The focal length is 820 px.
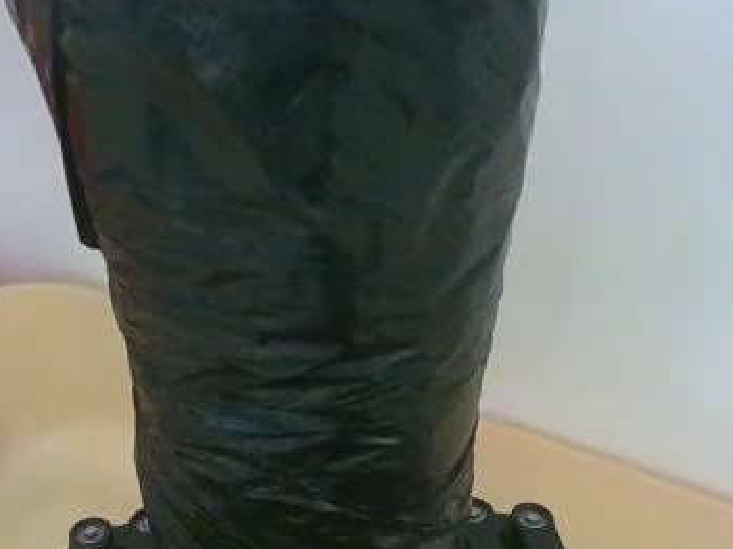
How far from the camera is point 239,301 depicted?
0.09 m

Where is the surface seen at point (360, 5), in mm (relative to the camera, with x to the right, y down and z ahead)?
(-1, -24, 74)

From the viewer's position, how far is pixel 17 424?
11.62 inches

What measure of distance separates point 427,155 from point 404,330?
0.070 ft

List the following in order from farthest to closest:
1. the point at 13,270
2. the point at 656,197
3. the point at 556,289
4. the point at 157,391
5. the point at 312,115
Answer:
1. the point at 13,270
2. the point at 556,289
3. the point at 656,197
4. the point at 157,391
5. the point at 312,115

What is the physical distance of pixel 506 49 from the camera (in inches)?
3.27

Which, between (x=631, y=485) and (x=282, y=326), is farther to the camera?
(x=631, y=485)

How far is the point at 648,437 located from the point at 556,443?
0.03 metres

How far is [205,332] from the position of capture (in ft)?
0.30

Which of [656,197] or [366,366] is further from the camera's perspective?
[656,197]

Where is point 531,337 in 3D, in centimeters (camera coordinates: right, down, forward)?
(4.5, 1.7, 23.1)

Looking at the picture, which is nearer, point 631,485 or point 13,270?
point 631,485

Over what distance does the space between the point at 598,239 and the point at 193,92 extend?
0.14m

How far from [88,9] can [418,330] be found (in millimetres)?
49

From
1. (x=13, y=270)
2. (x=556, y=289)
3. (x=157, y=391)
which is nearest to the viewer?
(x=157, y=391)

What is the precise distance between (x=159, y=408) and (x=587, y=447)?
0.17m

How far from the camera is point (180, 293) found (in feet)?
0.30

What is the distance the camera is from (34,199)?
275mm

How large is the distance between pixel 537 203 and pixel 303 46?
136 mm

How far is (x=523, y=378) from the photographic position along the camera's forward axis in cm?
24.1

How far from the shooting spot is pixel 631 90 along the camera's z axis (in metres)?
0.17

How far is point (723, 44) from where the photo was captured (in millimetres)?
162

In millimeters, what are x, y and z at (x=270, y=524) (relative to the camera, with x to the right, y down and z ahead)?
(-13, 33, 105)
